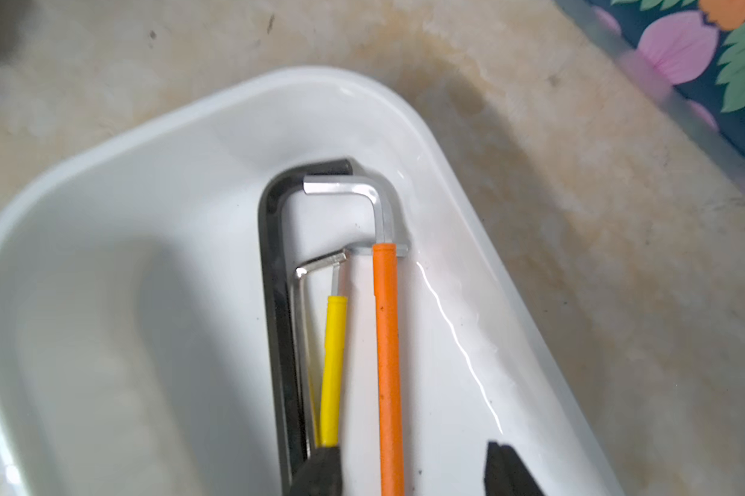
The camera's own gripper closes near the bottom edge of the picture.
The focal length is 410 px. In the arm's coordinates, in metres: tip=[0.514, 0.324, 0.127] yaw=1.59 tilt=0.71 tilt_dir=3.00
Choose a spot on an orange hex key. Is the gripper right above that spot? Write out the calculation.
Orange hex key: at (388, 386)
Going straight down, the gripper lands at: (368, 408)
Gap right in the image ≈ 0.008 m
Gap up in the image ≈ 0.010 m
Image right, in the arm's axes = (cos(yaw), sin(yaw)) = (cos(1.59), sin(1.59)) = (-0.019, 1.000)
Image up, in the arm's axes = (-sin(yaw), cos(yaw)) = (-1.000, -0.019)
Move = gap right · image right + gap up · image up = 0.008 · (-0.019, 1.000) + 0.010 · (-1.000, -0.019) = (-0.010, 0.008) m
New position = tip + move = (0.514, 0.324) + (-0.010, 0.008) = (0.504, 0.332) m
Length of the move = √((-0.010)² + 0.008²) = 0.013 m
Lined up (within 0.02 m)? 0.013 < 0.02, so yes
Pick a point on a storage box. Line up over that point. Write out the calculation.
Storage box: at (118, 324)
Going straight down, the gripper lands at: (368, 408)
Gap right in the image ≈ -0.114 m
Gap up in the image ≈ 0.034 m
Image right, in the arm's axes = (cos(yaw), sin(yaw)) = (cos(1.59), sin(1.59)) = (-0.019, 1.000)
Image up, in the arm's axes = (-sin(yaw), cos(yaw)) = (-1.000, -0.019)
Move = gap right · image right + gap up · image up = -0.114 · (-0.019, 1.000) + 0.034 · (-1.000, -0.019) = (-0.032, -0.115) m
New position = tip + move = (0.514, 0.324) + (-0.032, -0.115) = (0.482, 0.209) m
Length of the move = √((-0.032)² + (-0.115)²) = 0.119 m
Lined up to begin with (within 0.02 m)? 0.119 ≥ 0.02, so no
